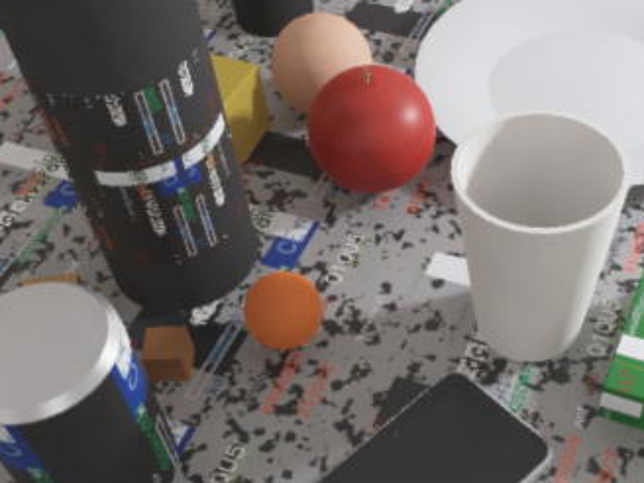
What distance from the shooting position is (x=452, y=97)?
2.089 ft

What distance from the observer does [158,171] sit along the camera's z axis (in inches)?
18.92

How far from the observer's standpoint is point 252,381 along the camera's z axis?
20.36 inches

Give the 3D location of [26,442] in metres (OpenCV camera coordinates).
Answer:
(-0.121, 0.083, 0.399)

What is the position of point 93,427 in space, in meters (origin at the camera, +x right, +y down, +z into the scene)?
(-0.095, 0.078, 0.406)

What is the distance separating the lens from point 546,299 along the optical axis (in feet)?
1.490

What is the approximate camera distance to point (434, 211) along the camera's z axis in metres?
0.587

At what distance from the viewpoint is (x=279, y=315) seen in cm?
49.9

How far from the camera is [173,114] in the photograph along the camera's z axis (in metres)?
0.465

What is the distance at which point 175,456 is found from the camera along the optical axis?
481 millimetres

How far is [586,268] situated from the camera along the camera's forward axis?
443 mm
